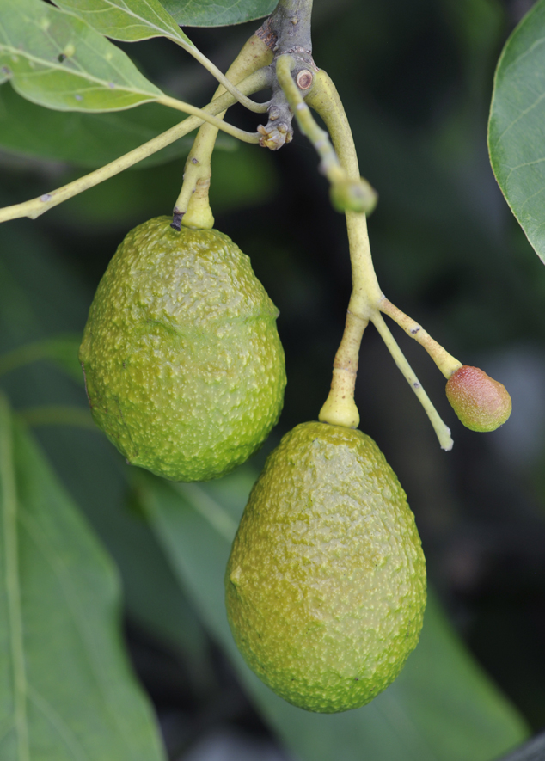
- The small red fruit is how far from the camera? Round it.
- About 31 cm
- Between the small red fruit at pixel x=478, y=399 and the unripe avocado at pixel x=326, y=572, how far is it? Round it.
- About 7 cm
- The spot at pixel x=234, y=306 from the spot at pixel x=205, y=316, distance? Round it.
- About 1 cm
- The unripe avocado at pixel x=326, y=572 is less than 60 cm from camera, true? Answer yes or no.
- Yes
